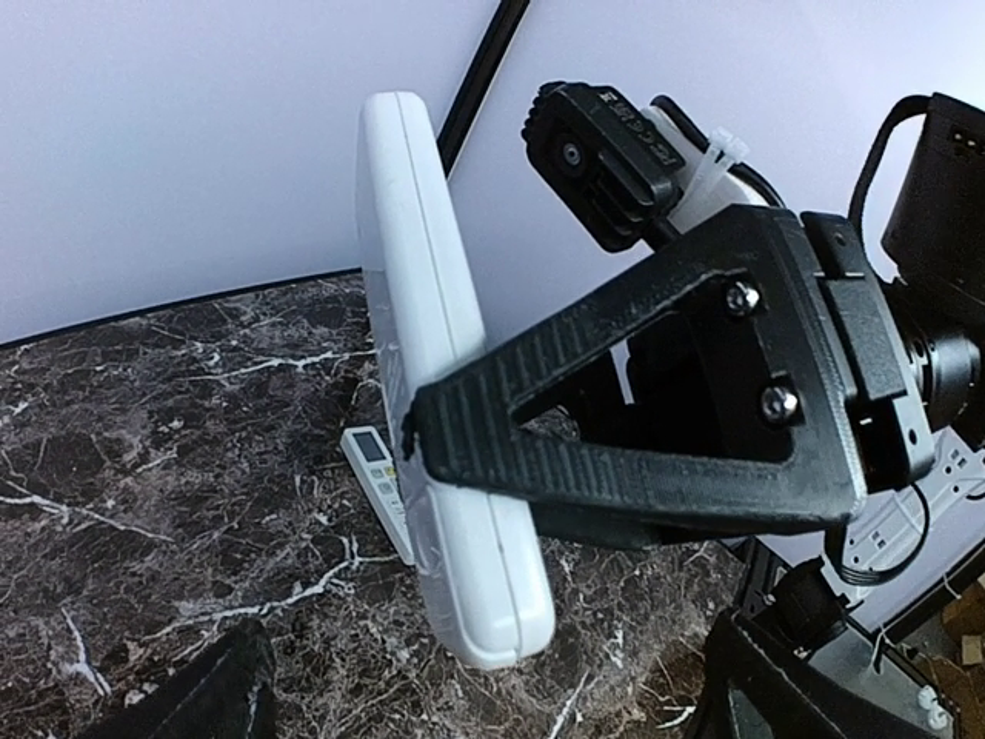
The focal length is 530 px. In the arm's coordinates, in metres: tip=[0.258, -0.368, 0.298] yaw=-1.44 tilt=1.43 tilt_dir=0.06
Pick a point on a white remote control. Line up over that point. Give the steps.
White remote control: pixel (363, 447)
Spot straight below the gripper: (492, 651)
Error right in the image ≈ -0.010 m
Error up in the image ≈ 0.327 m
Image right, in the arm's axes = (cos(yaw), sin(yaw)) = (cos(-1.44), sin(-1.44)) = (0.130, -0.991)
Image up, in the arm's axes = (-sin(yaw), cos(yaw)) = (0.991, 0.130)
Move = error right * image right + error up * image up = -0.010 * (0.130, -0.991) + 0.327 * (0.991, 0.130) = (0.323, 0.052) m
Target = tip + move = (0.258, -0.368) + (0.323, 0.052) = (0.581, -0.316) m
Distance to move = sqrt(0.323^2 + 0.052^2) = 0.327 m
Lined up before the move (within 0.02 m)? 0.327 >= 0.02, so no
